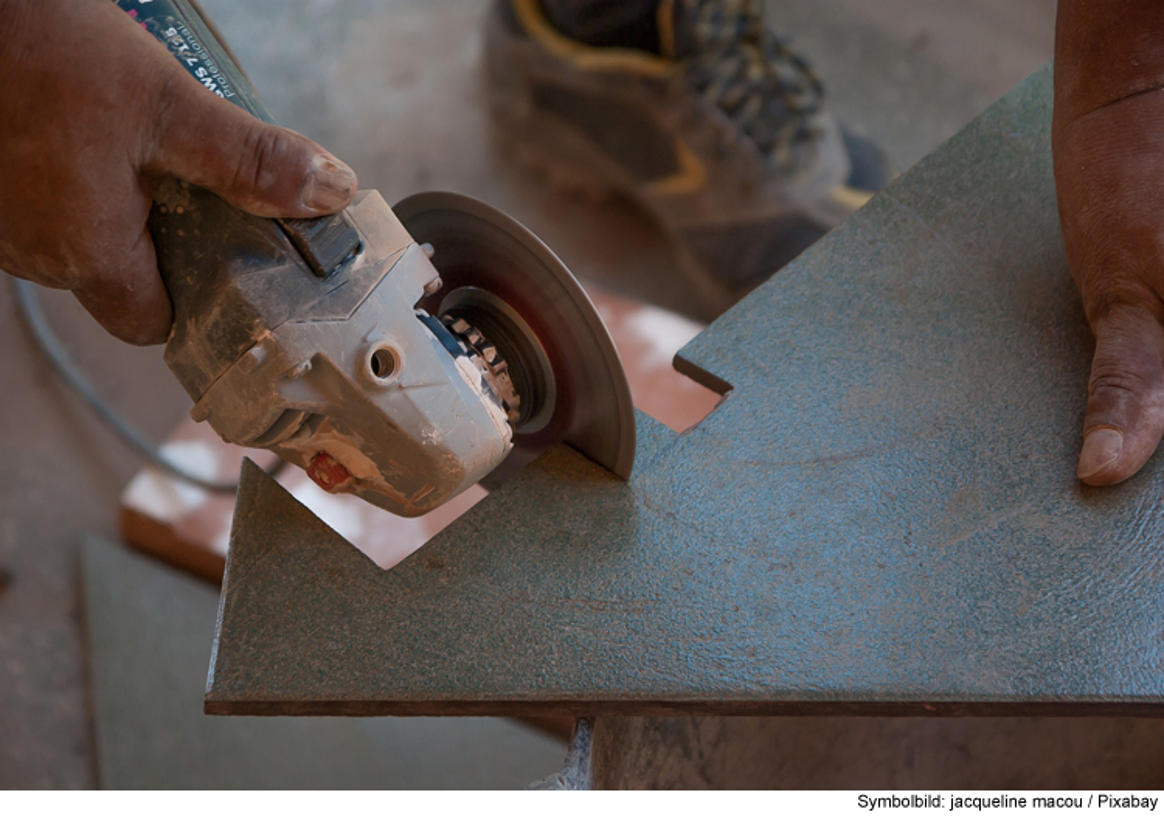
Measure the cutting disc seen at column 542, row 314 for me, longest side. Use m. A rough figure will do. It's about 0.11 m long.
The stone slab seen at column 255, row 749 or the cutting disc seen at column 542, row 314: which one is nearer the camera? Going with the cutting disc.
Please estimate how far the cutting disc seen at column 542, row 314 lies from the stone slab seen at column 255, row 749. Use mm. Close to 287 mm.
